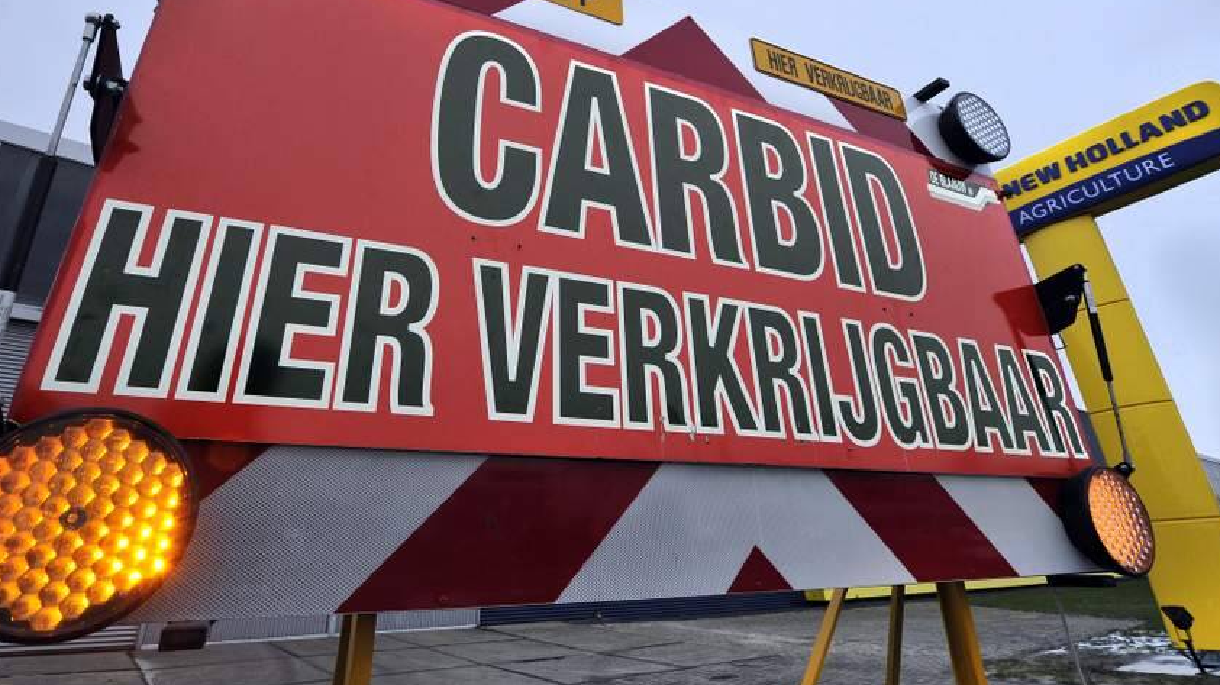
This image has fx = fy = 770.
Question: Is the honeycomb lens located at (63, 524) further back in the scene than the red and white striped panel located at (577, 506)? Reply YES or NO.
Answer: NO

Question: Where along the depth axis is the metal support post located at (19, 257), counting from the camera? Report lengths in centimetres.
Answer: 122 cm or so.

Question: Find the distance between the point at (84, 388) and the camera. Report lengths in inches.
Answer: The depth is 44 in.

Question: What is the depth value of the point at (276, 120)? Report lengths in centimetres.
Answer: 141 cm, roughly.

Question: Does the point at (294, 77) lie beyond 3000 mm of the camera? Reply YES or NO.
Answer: NO

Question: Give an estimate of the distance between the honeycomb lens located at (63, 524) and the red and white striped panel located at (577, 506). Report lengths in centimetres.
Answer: I get 77 cm.

